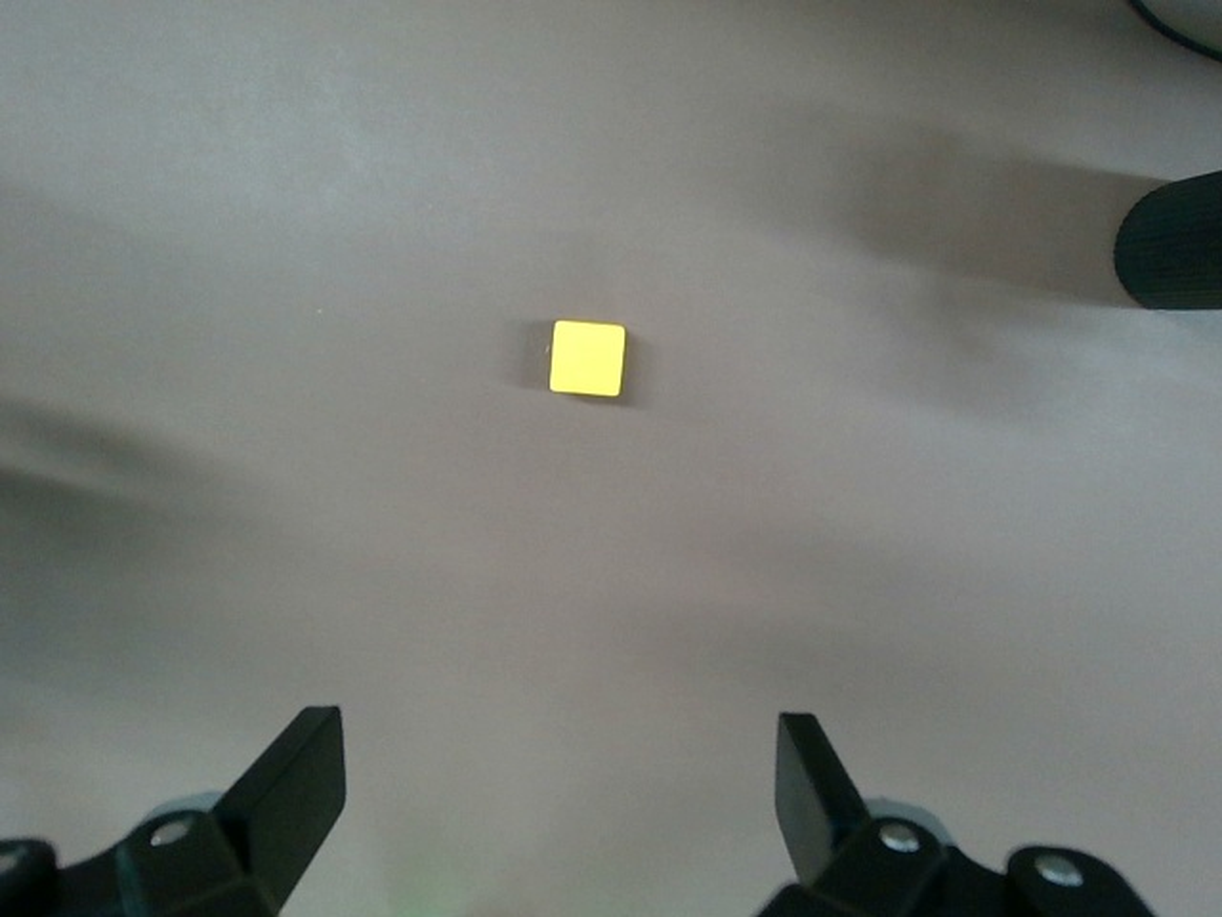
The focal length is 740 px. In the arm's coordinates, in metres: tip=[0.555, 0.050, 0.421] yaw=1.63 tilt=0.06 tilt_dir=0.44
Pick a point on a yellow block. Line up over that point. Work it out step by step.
Yellow block: pixel (587, 348)
Where the gripper would land: (584, 445)
Gap right in the picture: about 0.004 m
Gap up in the picture: about 0.076 m
Picture right, in the arm's axes = (cos(yaw), sin(yaw)) = (cos(1.63), sin(1.63)) = (-0.059, 0.998)
Picture up, in the arm's axes = (-sin(yaw), cos(yaw)) = (-0.998, -0.059)
Move = gap right * picture right + gap up * picture up = 0.004 * (-0.059, 0.998) + 0.076 * (-0.998, -0.059) = (-0.076, 0.000) m
Target = tip + move = (0.555, 0.050) + (-0.076, 0.000) = (0.479, 0.050) m
Length of the move = sqrt((-0.076)^2 + 0.000^2) = 0.076 m
Lined up to begin with (within 0.02 m)? 0.076 >= 0.02, so no
